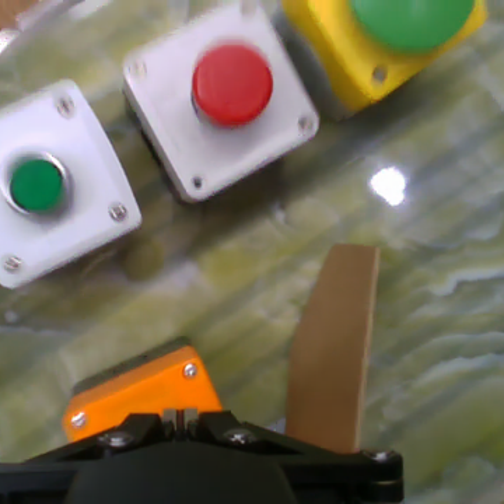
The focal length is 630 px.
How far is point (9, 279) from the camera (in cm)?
30.2
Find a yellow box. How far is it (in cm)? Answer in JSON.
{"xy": [356, 58], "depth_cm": 32.0}
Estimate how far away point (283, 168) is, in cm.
38.9
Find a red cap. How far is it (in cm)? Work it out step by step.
Pixel: (231, 77)
Opposite edges: (204, 54), (261, 112)
Span in pixels = √((261 - 204)² + (112 - 54)²) = 81 px
Actual span ≈ 3.7 cm
Depth = focal length · actual span / span in pixels = 630 · 3.7 / 81 = 28.8 cm
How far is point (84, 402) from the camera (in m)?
0.322
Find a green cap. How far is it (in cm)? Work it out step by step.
Pixel: (412, 25)
Opposite edges: (363, 26), (462, 26)
Span in pixels = 462 - 363 = 99 px
Actual span ≈ 4.9 cm
Depth = focal length · actual span / span in pixels = 630 · 4.9 / 99 = 31.2 cm
